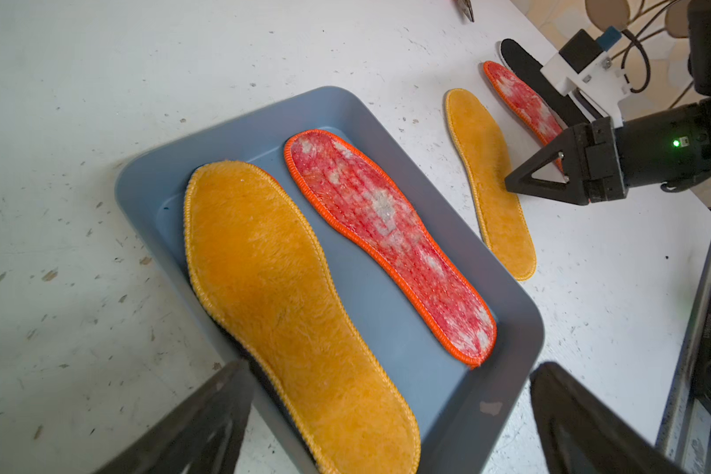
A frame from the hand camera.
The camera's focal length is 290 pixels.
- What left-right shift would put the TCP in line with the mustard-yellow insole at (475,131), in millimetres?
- Roughly 101 millimetres right.
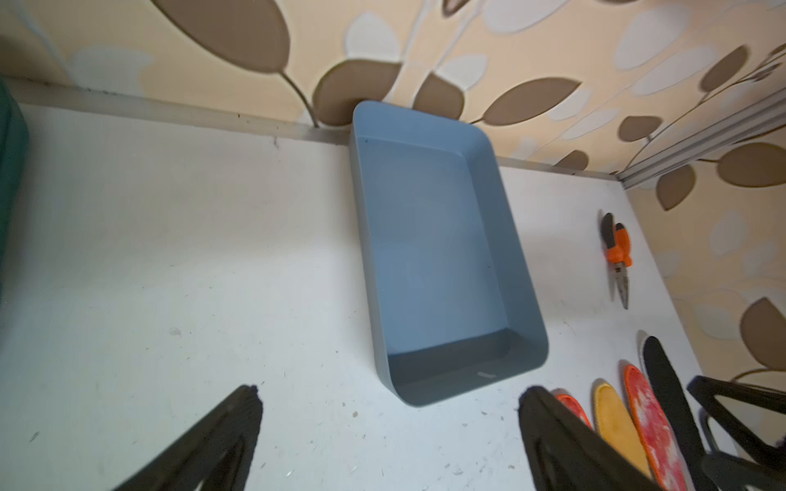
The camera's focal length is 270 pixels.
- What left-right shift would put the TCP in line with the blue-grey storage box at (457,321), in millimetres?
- Roughly 70 millimetres right.
